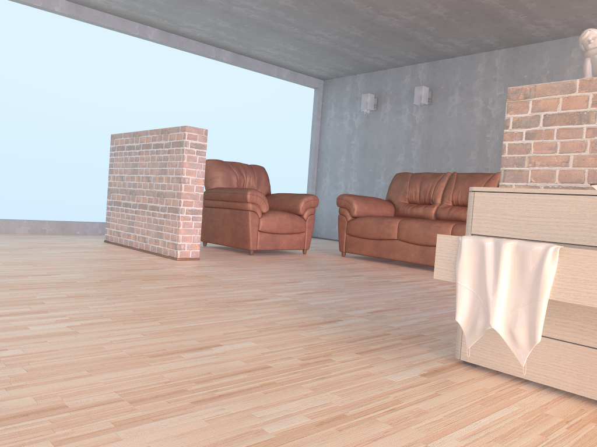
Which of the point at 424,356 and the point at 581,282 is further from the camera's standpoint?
the point at 424,356

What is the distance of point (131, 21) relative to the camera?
19.4 ft

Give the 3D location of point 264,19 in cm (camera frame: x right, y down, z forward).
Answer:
(-37, -220, 557)

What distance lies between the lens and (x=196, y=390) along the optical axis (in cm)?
136

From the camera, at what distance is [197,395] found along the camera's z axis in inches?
52.3

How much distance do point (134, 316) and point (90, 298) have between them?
0.41 meters

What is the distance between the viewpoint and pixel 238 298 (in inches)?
106

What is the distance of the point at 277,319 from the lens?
225 centimetres

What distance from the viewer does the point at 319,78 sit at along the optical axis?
7.95 metres

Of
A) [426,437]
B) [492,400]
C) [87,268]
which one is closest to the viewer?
[426,437]

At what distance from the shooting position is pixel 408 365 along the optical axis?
173 cm

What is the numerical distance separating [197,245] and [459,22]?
3.48 meters

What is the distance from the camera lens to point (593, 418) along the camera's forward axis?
1368 mm

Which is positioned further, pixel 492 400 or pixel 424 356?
pixel 424 356

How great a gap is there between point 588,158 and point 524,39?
4.32 m

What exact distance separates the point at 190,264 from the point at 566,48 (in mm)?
4517

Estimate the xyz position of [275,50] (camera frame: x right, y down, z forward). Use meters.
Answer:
(-0.30, -2.24, 6.66)

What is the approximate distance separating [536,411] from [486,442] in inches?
12.0

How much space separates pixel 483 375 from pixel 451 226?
291 cm

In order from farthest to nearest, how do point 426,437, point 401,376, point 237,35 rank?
point 237,35 > point 401,376 > point 426,437

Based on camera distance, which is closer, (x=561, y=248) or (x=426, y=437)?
(x=426, y=437)

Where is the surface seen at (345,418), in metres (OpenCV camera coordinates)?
(0.11, 0.47, 1.25)

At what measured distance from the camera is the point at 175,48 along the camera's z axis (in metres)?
6.40
